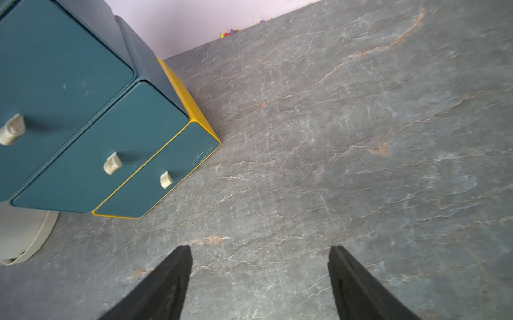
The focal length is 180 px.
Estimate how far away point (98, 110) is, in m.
0.17
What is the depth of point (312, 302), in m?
0.19
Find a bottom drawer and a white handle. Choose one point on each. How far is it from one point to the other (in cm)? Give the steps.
Bottom drawer: pixel (193, 144), depth ≈ 26.4 cm
White handle: pixel (113, 164), depth ≈ 19.5 cm
Gap in the image plane ≈ 6.7 cm
Depth gap = 26.4 - 19.5 = 6.9 cm
Straight-line distance = √(gap in the image plane² + depth gap²) = √(6.7² + 6.9²) = 9.6 cm
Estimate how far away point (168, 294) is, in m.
0.08
